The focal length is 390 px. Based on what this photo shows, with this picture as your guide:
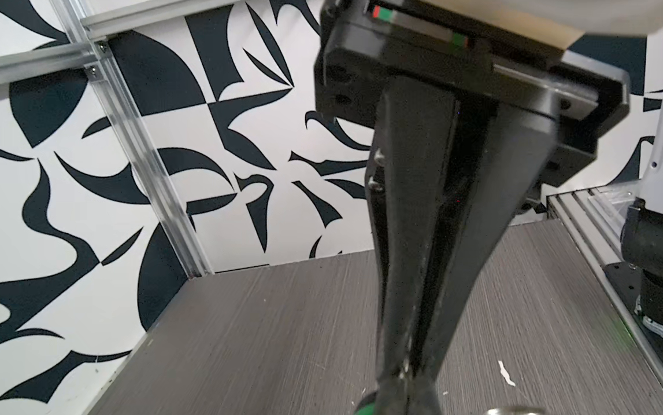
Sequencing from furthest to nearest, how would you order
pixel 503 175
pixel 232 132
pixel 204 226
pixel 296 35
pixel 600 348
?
1. pixel 204 226
2. pixel 232 132
3. pixel 296 35
4. pixel 600 348
5. pixel 503 175

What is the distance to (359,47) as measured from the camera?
108 mm

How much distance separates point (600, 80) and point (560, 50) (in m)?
0.02

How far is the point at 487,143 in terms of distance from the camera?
10.2 centimetres

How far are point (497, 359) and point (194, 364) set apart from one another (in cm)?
43.0

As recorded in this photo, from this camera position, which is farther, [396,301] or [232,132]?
[232,132]

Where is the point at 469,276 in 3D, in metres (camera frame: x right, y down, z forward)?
(0.038, 0.018, 0.102)

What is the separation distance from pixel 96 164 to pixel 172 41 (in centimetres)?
22.7

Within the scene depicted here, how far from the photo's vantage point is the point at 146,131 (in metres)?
0.78

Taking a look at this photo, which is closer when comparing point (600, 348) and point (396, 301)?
point (396, 301)

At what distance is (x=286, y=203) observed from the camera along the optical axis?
79.4 cm

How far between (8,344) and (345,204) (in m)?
0.49

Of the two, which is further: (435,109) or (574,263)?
(574,263)

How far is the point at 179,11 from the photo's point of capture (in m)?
0.65

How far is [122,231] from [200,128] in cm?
20.9

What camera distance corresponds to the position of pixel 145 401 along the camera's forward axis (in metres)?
0.59

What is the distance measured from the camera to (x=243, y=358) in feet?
1.95

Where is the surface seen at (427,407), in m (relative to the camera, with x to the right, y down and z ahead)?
(0.021, 0.039, 0.080)

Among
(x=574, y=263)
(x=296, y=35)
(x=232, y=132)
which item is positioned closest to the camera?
(x=574, y=263)

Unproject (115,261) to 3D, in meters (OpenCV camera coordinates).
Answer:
(-0.347, 0.081, 0.727)

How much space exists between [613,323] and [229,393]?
488 mm

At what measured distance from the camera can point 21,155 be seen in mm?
614

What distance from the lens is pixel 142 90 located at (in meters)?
0.74
